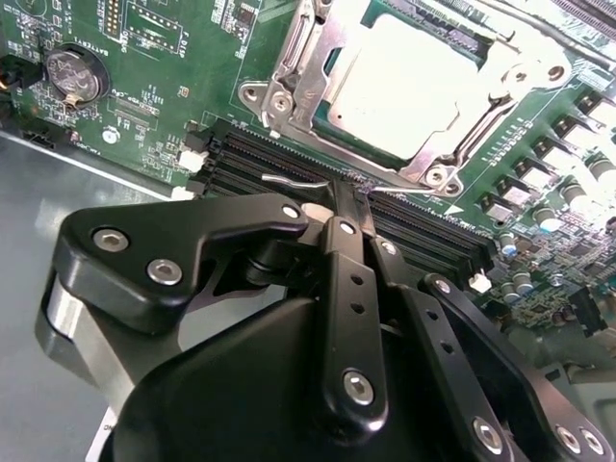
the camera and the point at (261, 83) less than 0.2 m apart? yes
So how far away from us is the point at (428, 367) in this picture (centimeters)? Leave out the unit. 7.8
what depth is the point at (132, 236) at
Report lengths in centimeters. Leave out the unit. 7.8
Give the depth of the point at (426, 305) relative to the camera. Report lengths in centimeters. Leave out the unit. 9.7
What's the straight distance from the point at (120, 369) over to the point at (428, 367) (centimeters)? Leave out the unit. 5.9
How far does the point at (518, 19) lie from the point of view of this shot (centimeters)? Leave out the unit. 11.9
